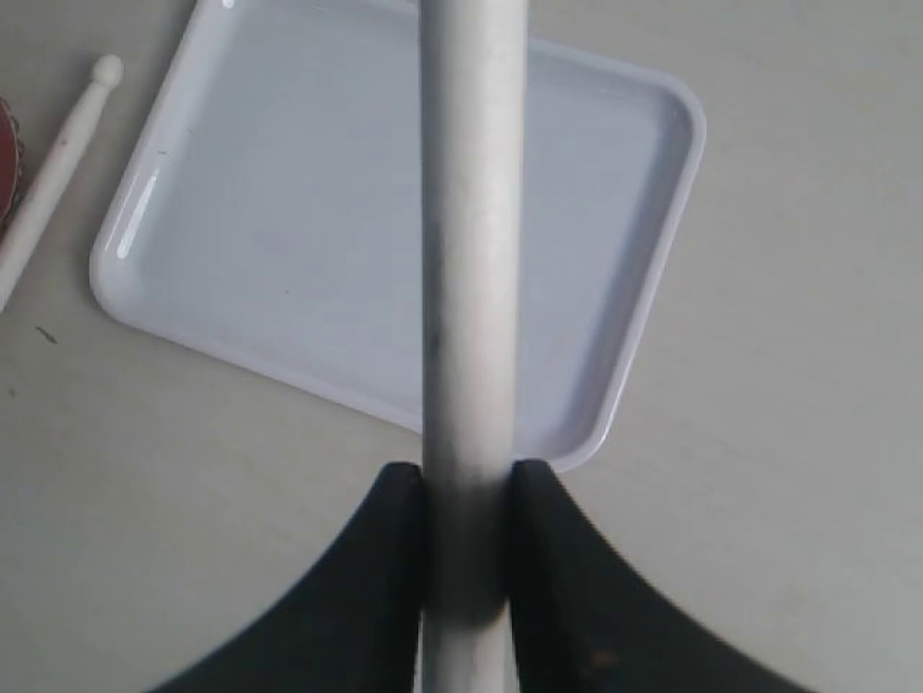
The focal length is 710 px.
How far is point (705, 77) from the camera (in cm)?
33.9
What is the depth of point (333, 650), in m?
0.067
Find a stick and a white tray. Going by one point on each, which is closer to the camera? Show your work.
Stick: pixel (472, 39), depth ~ 9.1 cm
White tray: pixel (257, 244), depth ~ 35.0 cm
Depths: 9.1 < 35.0
Closer: stick
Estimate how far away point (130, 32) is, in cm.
37.7
